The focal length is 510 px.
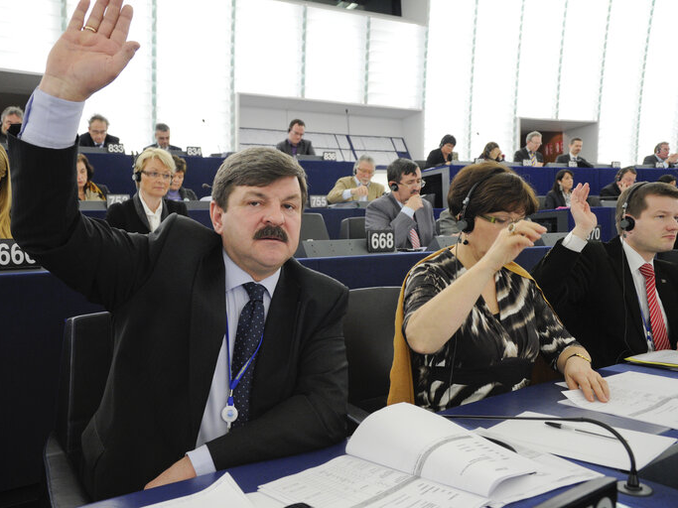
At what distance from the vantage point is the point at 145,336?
3.51 ft

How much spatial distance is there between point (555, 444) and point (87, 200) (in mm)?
4250

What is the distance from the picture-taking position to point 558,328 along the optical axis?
1.59 meters

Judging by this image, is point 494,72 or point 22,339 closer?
point 22,339

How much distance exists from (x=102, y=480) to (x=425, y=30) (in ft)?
42.5

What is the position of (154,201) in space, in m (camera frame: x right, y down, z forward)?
(-1.28, -0.36, 3.56)

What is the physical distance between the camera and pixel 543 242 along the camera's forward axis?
4.02 m

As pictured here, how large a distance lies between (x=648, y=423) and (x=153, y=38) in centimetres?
1066

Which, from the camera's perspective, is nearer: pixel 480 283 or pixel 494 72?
pixel 480 283

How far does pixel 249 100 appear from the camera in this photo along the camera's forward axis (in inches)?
446

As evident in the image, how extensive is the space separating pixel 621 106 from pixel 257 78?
1000cm

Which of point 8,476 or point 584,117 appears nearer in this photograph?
point 8,476

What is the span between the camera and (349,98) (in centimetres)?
1202

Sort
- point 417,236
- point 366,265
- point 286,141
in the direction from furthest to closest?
point 286,141, point 417,236, point 366,265

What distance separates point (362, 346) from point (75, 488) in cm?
85

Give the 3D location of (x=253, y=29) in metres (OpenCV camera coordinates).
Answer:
(-1.78, -4.70, 10.70)

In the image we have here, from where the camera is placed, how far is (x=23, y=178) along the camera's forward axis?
2.95ft

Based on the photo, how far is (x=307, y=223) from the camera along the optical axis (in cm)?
422

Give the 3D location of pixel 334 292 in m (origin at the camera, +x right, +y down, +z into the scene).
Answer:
(-0.01, 0.09, 1.24)

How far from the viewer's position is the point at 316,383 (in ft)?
3.69

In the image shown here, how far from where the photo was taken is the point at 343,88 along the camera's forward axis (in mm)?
11937

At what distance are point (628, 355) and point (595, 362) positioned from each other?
119mm

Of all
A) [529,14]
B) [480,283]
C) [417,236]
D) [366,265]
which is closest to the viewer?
[480,283]
